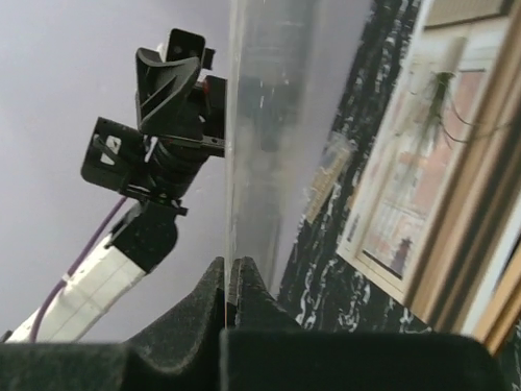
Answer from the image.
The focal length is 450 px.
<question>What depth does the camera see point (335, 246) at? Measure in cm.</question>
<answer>The depth is 73.4 cm.</answer>
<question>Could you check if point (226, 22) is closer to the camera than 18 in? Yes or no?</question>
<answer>no</answer>
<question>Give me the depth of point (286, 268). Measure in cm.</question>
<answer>I'd estimate 88.5 cm.</answer>
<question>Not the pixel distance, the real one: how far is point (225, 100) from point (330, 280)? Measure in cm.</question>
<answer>The distance is about 37.4 cm.</answer>
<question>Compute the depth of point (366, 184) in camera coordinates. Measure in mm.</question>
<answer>Its depth is about 693 mm.</answer>
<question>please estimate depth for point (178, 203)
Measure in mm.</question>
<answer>Approximately 511 mm.</answer>
